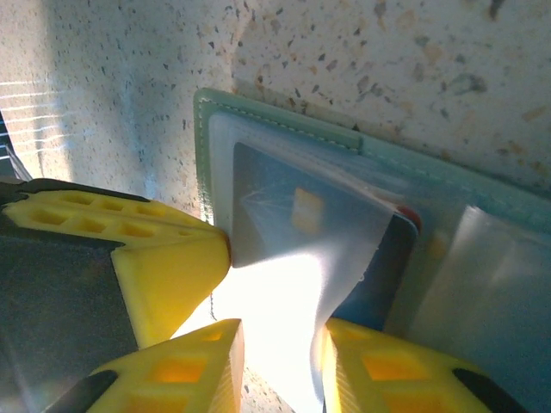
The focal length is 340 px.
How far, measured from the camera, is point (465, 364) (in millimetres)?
64

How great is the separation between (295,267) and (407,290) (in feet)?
0.109

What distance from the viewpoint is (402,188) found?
0.225 feet

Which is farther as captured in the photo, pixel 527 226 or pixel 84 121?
pixel 84 121

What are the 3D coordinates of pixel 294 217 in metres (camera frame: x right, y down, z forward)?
(0.005, 0.002, 0.090)

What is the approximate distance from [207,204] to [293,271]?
0.046 m

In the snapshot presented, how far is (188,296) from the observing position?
0.336ft

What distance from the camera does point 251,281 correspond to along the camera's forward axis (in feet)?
0.374

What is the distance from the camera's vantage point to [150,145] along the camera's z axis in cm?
15.7

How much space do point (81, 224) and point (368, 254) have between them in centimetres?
7.8

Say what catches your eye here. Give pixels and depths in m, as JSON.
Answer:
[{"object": "dark blue credit card", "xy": [379, 268], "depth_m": 0.076}]

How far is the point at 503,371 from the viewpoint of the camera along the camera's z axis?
64 mm

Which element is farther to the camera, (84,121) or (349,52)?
(84,121)

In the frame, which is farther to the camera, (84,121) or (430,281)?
(84,121)

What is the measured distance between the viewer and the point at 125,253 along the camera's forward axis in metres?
0.085

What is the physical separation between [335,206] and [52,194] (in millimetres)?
92

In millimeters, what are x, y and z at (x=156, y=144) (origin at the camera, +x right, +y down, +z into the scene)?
(-55, -29, 152)

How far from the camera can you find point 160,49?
124 mm
